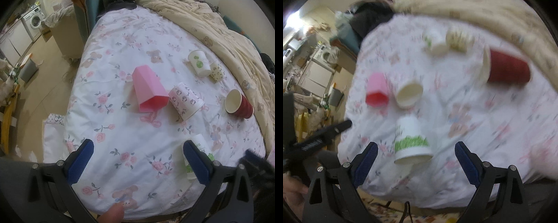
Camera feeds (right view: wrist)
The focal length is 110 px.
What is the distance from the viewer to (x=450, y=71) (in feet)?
0.834

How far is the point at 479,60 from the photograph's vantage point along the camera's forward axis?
0.764 ft

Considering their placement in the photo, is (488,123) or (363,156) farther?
(488,123)

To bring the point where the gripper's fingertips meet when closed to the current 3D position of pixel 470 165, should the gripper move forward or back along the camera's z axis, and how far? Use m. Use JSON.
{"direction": "back", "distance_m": 0.054}

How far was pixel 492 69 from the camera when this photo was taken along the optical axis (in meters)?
0.154

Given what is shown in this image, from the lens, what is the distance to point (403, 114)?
26.3cm

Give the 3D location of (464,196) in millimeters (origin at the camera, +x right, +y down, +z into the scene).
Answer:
(98, 167, 146)

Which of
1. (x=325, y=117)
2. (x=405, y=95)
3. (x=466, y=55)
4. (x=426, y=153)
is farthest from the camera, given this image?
(x=325, y=117)

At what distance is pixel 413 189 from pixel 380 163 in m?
0.103

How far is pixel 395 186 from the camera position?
0.190 metres

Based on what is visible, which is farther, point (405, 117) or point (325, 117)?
point (325, 117)

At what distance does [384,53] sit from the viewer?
383 mm

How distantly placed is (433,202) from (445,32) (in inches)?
21.35

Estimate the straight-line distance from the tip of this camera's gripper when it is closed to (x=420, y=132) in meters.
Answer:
0.058

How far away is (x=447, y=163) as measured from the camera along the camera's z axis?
0.601 feet

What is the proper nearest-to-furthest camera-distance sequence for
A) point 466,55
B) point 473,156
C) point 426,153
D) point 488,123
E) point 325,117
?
point 473,156 → point 426,153 → point 488,123 → point 466,55 → point 325,117

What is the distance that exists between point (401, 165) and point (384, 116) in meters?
0.134

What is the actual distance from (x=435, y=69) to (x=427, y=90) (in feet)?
0.234

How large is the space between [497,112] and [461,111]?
0.279ft

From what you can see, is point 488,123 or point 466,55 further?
point 466,55

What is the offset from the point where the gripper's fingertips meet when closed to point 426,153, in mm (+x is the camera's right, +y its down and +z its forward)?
(16, 25, 30)

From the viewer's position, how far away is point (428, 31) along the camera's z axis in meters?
0.257

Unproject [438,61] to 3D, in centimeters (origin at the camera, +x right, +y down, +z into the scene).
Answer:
(6.3, -15.4, 27.8)

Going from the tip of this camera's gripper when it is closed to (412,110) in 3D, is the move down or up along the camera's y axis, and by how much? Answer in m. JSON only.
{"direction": "up", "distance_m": 0.045}

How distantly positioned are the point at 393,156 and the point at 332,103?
156.5cm

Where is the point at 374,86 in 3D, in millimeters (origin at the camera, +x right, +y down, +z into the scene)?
(-110, -73, 257)

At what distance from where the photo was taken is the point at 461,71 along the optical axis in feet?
0.795
